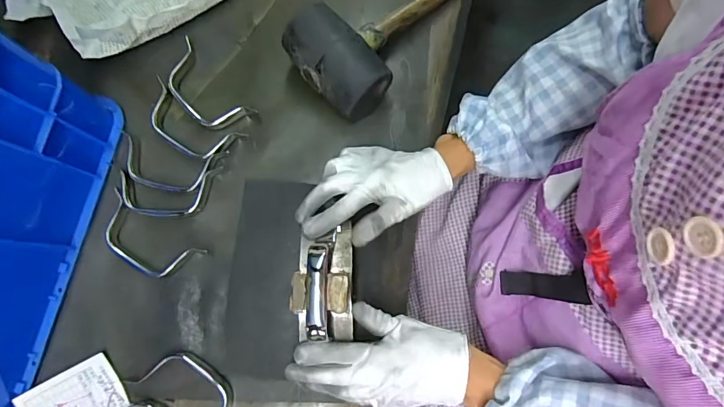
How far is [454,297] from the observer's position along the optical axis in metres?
0.54

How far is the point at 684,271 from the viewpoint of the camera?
211mm

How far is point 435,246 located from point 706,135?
1.236 ft

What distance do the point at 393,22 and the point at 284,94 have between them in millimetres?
148

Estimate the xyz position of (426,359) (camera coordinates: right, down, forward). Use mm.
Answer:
(57, 137, 367)

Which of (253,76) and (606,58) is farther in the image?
(253,76)

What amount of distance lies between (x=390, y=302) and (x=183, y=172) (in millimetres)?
278

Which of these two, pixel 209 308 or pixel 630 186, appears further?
pixel 209 308

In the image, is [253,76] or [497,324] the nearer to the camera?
[497,324]

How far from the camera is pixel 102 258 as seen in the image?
452 mm

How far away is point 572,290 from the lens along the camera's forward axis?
0.37 m

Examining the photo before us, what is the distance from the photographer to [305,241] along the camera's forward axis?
1.322 feet

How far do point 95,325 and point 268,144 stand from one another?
264mm

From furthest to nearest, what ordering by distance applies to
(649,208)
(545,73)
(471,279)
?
(471,279)
(545,73)
(649,208)

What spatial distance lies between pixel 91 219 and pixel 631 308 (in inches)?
20.07

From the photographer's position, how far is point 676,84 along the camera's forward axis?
234 mm

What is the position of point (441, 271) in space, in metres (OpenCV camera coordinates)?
(0.106, 0.091, 0.556)

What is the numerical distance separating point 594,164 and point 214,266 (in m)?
0.38

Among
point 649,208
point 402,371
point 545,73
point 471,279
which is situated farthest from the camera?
point 471,279

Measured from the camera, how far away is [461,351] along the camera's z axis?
0.38 metres

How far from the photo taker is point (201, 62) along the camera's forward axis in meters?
0.49

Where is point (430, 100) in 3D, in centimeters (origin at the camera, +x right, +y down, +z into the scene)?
(8.1, -12.1, 49.0)

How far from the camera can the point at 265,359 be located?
42.7 centimetres
